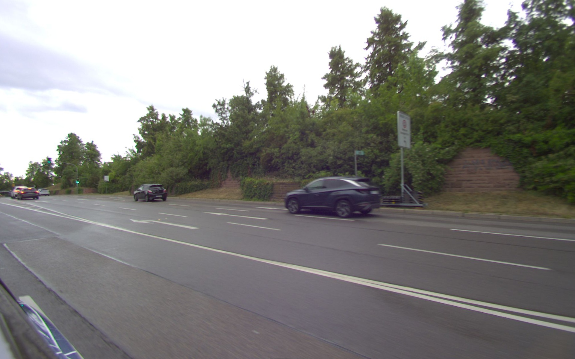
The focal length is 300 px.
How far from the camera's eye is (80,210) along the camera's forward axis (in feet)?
55.4

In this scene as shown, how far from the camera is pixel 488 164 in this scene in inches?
527

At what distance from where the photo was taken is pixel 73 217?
42.3 feet

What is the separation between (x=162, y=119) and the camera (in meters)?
46.7

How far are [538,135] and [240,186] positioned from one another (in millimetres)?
17821

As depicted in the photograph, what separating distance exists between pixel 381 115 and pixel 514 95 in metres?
5.88

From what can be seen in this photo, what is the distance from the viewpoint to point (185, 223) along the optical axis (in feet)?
34.3

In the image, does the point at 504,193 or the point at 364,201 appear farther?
the point at 504,193

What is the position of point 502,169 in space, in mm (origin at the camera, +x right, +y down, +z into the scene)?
(9592, -389, 13041)

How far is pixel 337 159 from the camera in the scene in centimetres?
1728

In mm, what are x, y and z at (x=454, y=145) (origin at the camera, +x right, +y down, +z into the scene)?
(8198, -1538, 14274)

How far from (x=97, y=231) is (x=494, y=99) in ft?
57.5

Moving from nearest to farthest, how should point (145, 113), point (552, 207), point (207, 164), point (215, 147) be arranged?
point (552, 207)
point (215, 147)
point (207, 164)
point (145, 113)

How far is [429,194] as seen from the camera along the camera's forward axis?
46.0 feet

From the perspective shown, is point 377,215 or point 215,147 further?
point 215,147

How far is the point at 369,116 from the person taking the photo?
1775cm

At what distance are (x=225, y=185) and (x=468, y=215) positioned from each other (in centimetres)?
2050

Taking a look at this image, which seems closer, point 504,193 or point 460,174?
point 504,193

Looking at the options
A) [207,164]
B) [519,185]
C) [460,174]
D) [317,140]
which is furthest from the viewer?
[207,164]

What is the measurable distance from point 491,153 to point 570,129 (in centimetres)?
268

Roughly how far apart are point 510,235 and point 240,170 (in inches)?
826

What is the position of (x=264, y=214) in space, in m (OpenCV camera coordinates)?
(-0.80, 1.51, 12.85)

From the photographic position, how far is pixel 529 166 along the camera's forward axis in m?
12.4
